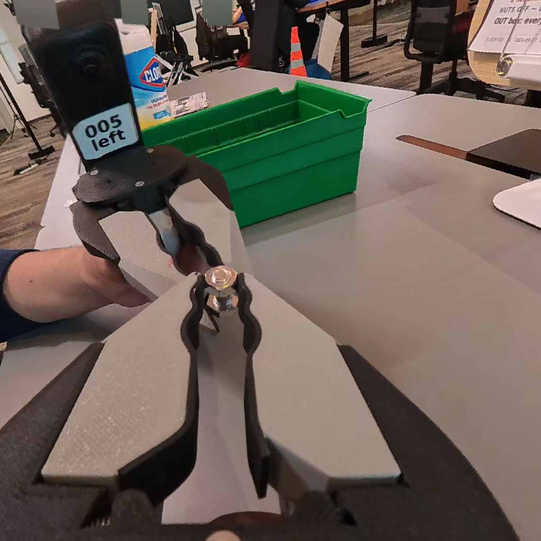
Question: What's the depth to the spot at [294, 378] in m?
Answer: About 0.083 m

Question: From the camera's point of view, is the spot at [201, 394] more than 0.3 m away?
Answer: No

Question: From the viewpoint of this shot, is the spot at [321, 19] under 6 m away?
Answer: Yes

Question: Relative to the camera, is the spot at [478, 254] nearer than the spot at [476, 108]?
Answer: Yes

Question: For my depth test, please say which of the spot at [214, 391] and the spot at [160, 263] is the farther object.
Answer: The spot at [214, 391]

